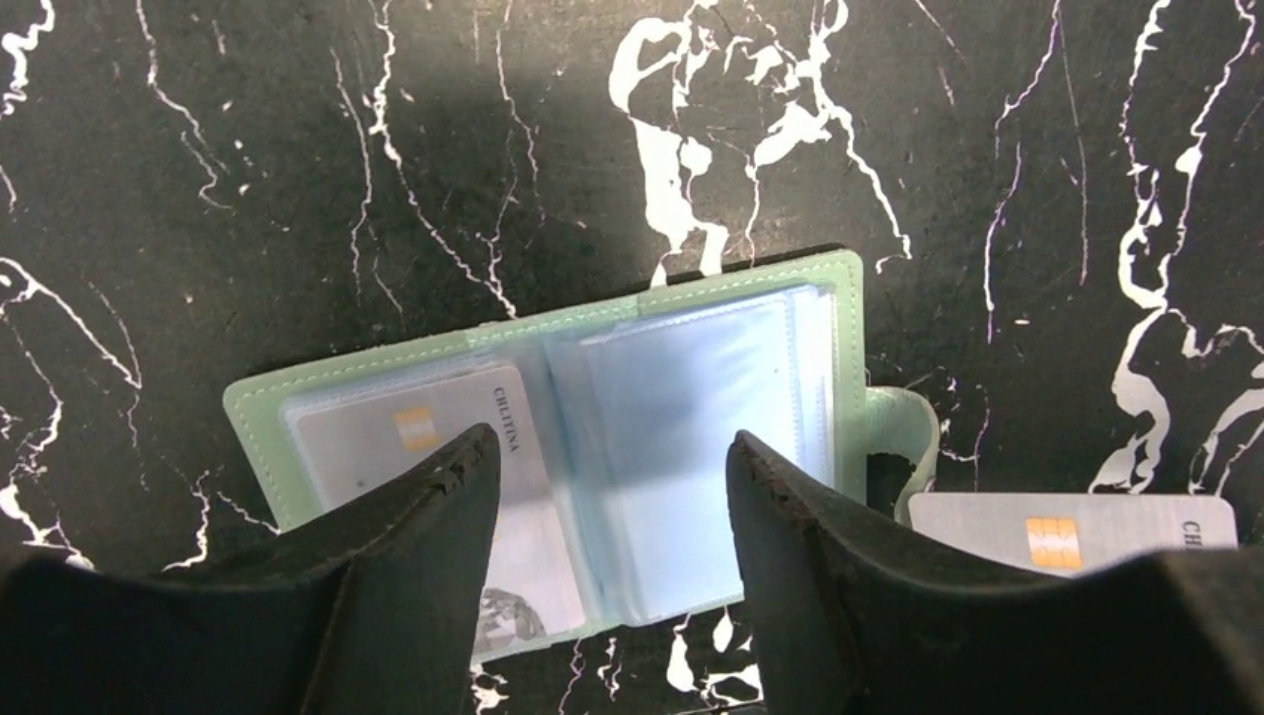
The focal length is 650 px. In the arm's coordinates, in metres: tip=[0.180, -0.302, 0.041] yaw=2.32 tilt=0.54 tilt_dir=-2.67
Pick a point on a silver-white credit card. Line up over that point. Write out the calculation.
Silver-white credit card: pixel (1065, 535)
Going straight down, the gripper lands at: (599, 409)
Error right in the picture ≈ 0.089 m
Error up in the picture ≈ -0.009 m
Picture right, in the arm's axes = (cos(yaw), sin(yaw)) = (cos(2.32), sin(2.32)) = (-0.681, 0.732)
Picture up, in the arm's axes = (-sin(yaw), cos(yaw)) = (-0.732, -0.681)
Move = error right × picture right + error up × picture up = 0.089 × (-0.681, 0.732) + (-0.009) × (-0.732, -0.681) = (-0.054, 0.071) m
Target = tip + move = (0.180, -0.302) + (-0.054, 0.071) = (0.126, -0.231) m
Length of the move = √((-0.054)² + 0.071²) = 0.089 m
Already lined up (within 0.02 m)? 0.089 ≥ 0.02, so no
